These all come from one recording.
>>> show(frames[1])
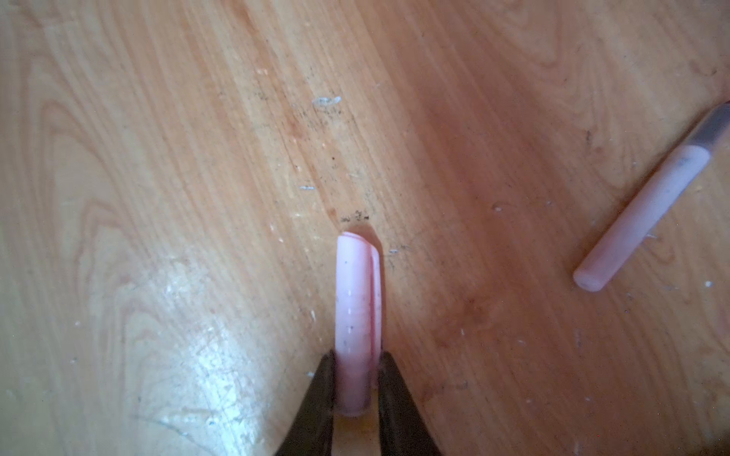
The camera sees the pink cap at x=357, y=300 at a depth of 9.7 cm.
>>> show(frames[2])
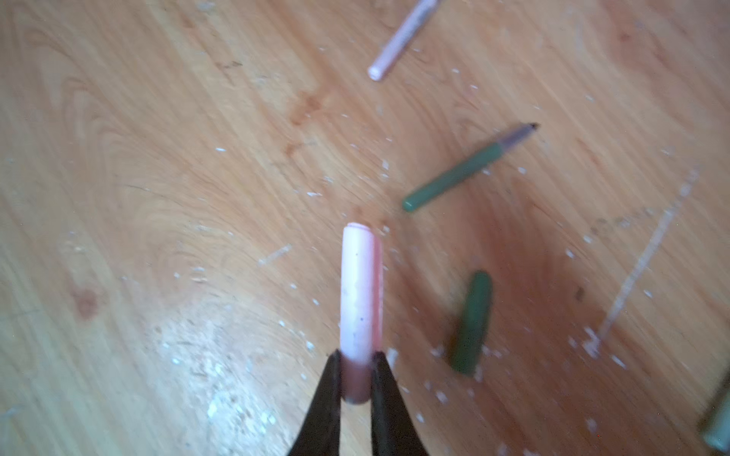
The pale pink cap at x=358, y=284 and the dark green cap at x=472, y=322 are 9.9 cm apart.
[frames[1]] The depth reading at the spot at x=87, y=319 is 9.4 cm.
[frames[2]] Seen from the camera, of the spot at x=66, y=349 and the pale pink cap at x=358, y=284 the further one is the spot at x=66, y=349.
